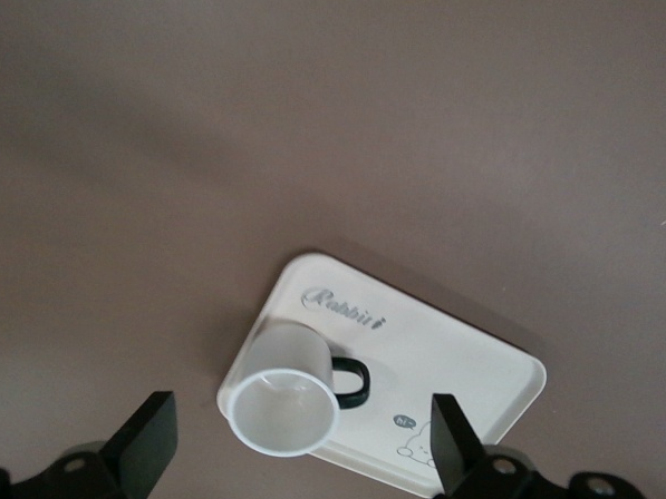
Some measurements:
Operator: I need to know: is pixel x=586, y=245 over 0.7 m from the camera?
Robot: Nope.
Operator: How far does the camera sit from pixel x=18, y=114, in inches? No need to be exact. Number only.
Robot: 14
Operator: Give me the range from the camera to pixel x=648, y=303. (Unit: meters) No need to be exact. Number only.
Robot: 0.44
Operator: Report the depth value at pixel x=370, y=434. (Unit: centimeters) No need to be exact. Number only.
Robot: 49
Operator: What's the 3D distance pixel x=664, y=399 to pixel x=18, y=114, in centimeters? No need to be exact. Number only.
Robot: 71
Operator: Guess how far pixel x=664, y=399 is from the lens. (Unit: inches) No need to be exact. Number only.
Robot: 19
